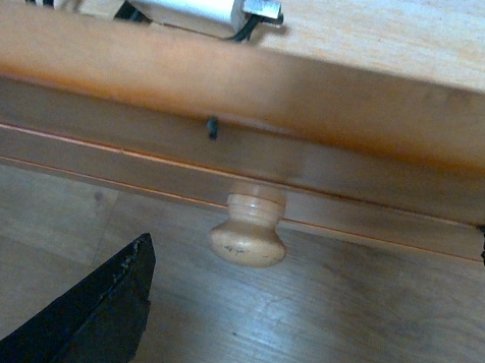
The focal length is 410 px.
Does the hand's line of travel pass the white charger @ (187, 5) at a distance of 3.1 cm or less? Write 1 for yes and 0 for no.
0
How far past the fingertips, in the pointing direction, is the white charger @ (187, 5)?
3.0 in
